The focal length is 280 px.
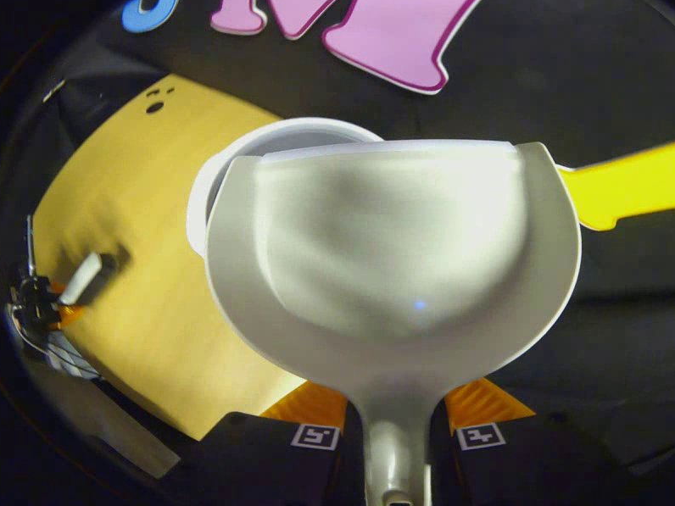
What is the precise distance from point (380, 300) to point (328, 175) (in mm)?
94

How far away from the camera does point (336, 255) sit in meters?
0.169

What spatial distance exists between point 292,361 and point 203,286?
372 mm

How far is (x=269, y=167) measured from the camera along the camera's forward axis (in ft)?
0.573

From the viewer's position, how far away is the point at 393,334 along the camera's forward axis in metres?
0.147

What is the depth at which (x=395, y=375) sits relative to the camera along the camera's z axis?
11.6cm

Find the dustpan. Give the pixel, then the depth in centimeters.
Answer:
(394, 252), 16.1 centimeters

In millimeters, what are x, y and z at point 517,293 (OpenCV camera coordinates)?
(99, 28, 126)

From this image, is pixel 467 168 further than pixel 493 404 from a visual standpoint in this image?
Yes

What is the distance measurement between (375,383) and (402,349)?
0.106 ft

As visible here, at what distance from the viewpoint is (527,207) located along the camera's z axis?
13.6 cm

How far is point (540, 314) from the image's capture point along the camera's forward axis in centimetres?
10.2

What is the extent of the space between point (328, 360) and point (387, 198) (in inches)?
4.39

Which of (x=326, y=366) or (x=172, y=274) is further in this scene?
(x=172, y=274)

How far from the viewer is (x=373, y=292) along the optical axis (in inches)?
6.28

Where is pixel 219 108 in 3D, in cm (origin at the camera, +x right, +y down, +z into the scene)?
(-29.6, -36.3, 50.1)

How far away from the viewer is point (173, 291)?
0.415 meters

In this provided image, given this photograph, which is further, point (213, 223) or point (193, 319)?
point (193, 319)

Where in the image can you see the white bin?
(292,137)
